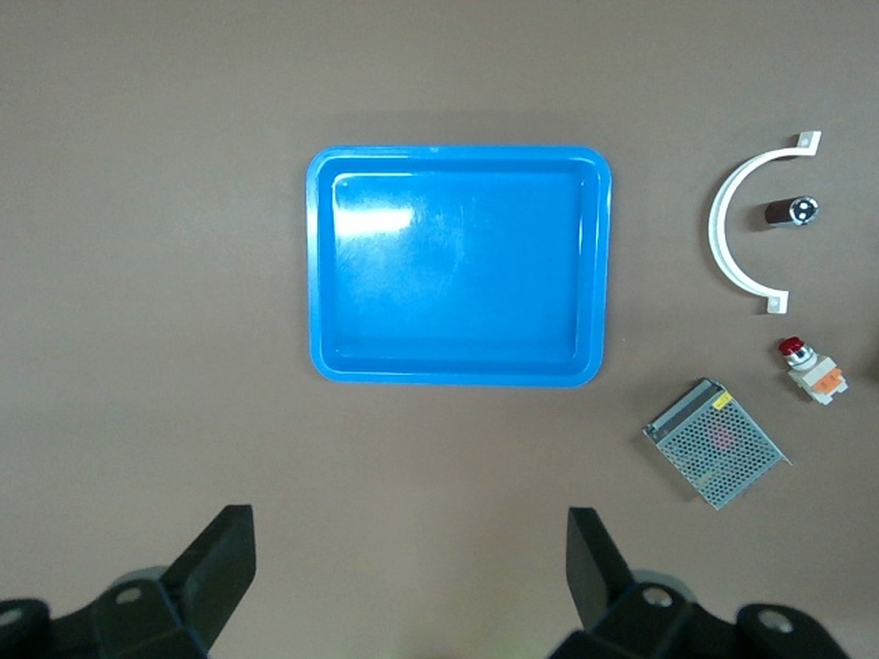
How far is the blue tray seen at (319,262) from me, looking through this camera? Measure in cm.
60.1 centimeters

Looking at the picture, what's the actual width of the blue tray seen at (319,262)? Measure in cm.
33.4 centimeters

